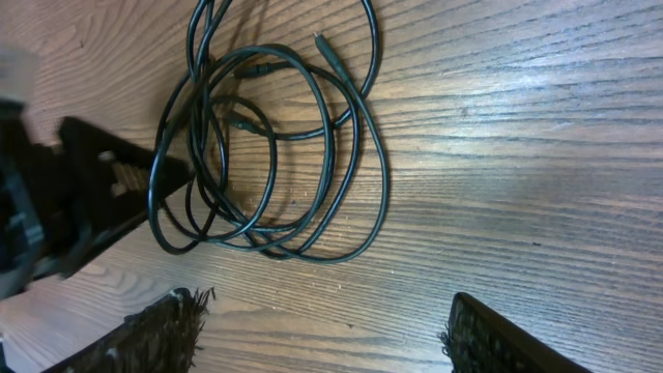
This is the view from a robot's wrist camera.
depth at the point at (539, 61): 161 millimetres
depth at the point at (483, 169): 181 millimetres
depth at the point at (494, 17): 169 millimetres
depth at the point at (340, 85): 212 millimetres
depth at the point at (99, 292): 427 millimetres
